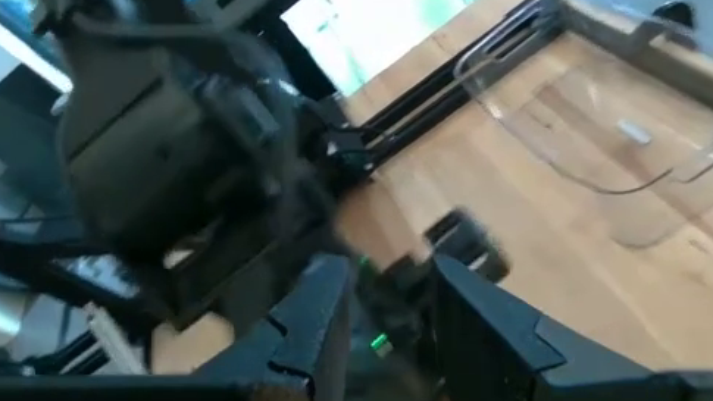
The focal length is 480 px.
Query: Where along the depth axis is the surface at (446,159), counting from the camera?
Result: Approx. 60 centimetres.
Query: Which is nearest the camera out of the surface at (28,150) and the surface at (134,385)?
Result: The surface at (134,385).
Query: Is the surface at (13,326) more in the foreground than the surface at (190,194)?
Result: Nope.
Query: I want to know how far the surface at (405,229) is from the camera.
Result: Approx. 57 centimetres.
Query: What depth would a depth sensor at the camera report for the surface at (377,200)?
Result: Approx. 62 centimetres.
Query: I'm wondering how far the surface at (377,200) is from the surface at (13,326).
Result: Approx. 294 centimetres.
